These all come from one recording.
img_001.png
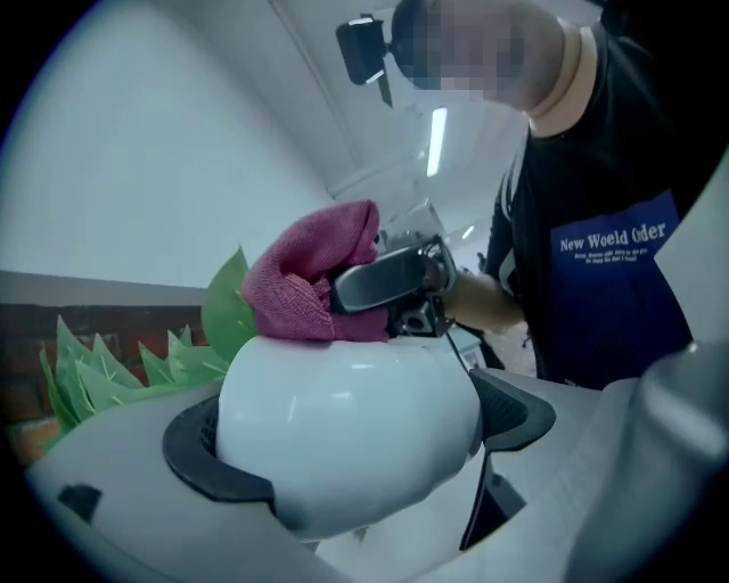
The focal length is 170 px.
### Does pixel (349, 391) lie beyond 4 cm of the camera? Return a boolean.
True

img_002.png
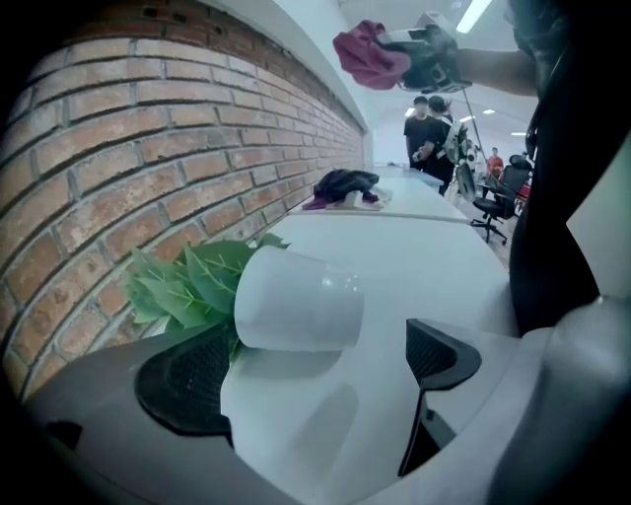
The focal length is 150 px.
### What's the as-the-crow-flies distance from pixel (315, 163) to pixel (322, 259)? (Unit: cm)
Approx. 67.0 cm

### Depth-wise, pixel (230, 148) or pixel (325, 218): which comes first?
Pixel (230, 148)

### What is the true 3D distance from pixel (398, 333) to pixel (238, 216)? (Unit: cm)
Approx. 42.4 cm

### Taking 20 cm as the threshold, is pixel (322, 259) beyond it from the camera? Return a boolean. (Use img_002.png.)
True

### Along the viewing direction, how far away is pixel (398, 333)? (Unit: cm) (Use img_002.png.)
Approx. 16.2 cm

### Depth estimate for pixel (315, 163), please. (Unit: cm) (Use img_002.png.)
Approx. 74.8 cm

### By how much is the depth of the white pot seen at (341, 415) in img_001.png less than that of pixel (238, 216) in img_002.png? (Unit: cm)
30.9 cm

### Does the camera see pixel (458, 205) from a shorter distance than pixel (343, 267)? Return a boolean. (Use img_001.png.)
False

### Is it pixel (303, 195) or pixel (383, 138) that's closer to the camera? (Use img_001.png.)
Pixel (303, 195)

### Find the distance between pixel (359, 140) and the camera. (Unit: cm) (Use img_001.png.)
Approx. 168.3 cm

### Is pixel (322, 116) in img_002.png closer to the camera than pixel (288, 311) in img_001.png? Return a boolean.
False

